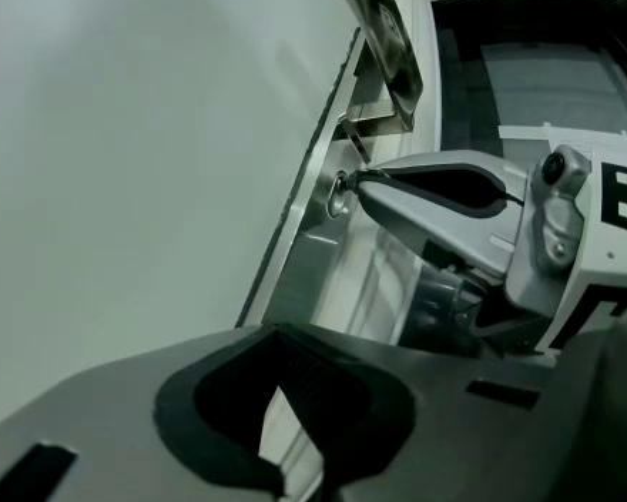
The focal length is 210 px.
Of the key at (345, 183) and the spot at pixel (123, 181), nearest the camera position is the spot at pixel (123, 181).
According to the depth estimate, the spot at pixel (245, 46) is 85 mm from the camera.
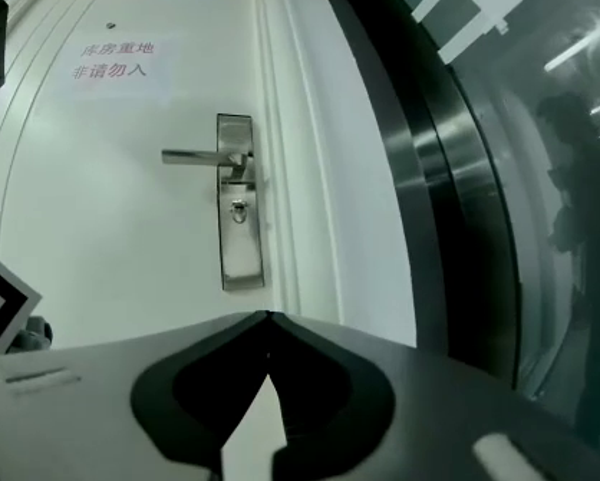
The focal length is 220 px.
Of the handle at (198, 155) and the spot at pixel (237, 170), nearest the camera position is the handle at (198, 155).
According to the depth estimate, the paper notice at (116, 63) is 276 mm from the camera.
